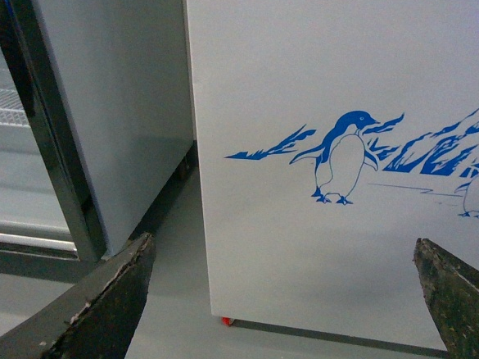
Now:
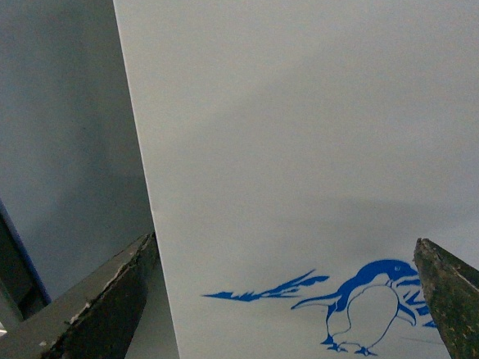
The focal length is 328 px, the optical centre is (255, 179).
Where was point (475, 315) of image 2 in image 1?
on the gripper
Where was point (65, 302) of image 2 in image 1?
on the gripper
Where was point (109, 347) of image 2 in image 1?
on the gripper
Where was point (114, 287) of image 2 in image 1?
on the gripper
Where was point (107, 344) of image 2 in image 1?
on the gripper
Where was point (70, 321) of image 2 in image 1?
on the gripper
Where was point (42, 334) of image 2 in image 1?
on the gripper
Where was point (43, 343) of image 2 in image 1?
on the gripper
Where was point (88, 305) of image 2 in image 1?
on the gripper
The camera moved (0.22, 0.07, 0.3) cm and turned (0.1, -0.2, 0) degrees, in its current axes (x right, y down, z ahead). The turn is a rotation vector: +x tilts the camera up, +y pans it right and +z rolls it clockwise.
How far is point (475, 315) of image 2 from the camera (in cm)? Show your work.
Match in image 1: it moves with the camera, so can't triangulate
Depth: about 7.5 cm
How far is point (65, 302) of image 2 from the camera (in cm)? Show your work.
Match in image 1: it moves with the camera, so can't triangulate
Depth: about 6.9 cm
